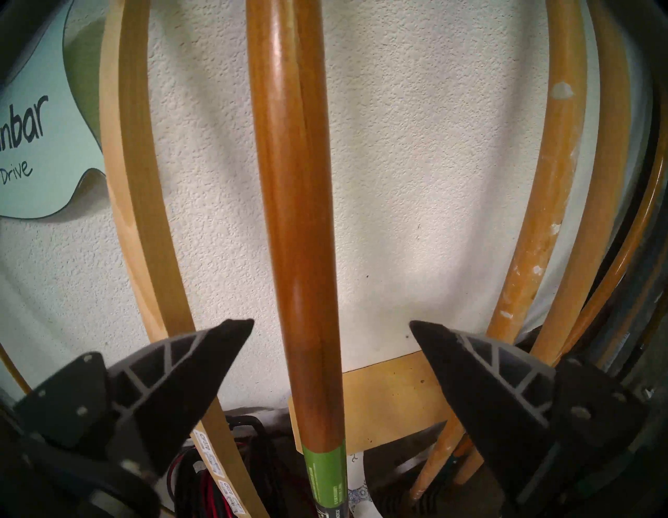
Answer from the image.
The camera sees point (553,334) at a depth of 23 centimeters.
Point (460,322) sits 48 centimeters from the camera.
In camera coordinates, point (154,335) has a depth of 13 centimeters.
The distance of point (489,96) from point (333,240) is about 22 centimeters.
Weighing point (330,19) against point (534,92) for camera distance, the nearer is point (330,19).
